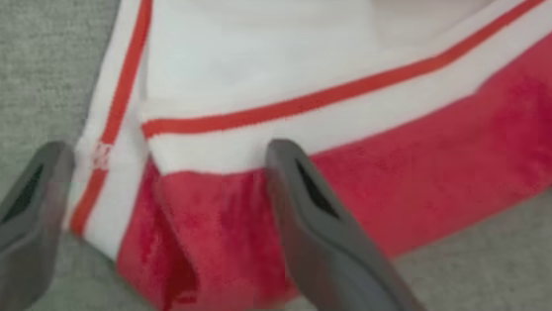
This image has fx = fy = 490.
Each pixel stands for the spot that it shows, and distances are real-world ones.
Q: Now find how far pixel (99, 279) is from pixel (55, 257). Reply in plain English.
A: My estimate is 0.01 metres.
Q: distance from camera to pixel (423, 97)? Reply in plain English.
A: It's 0.13 metres away.
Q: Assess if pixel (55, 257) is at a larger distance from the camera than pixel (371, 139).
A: no
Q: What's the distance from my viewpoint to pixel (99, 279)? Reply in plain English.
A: It's about 0.09 metres away.
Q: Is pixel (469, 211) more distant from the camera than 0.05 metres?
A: yes
